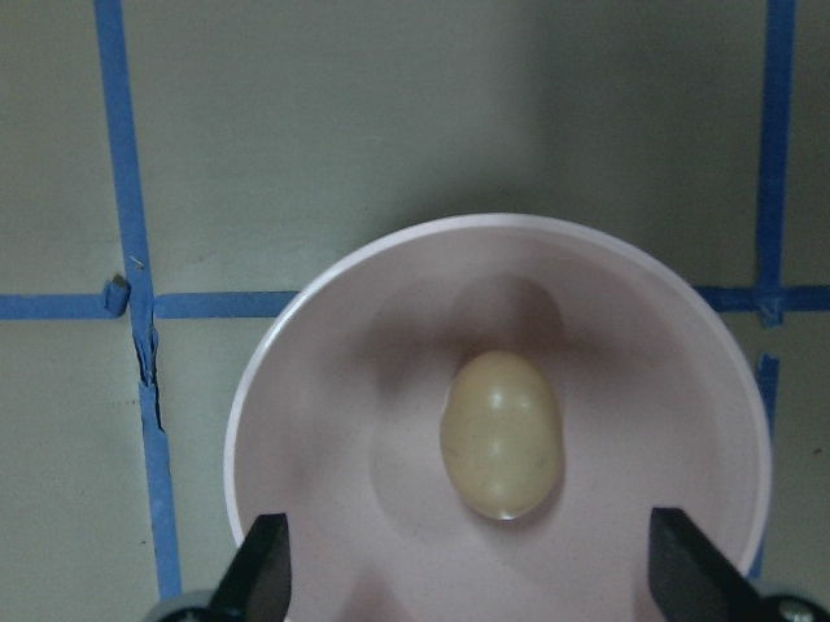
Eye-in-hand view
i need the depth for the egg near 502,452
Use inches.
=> 7.7 inches.
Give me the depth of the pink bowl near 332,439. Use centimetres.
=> 21.6 centimetres.
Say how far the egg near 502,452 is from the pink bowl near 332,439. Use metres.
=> 0.062 metres.
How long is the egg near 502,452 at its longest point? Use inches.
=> 2.2 inches.
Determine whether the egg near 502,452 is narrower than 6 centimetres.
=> Yes.
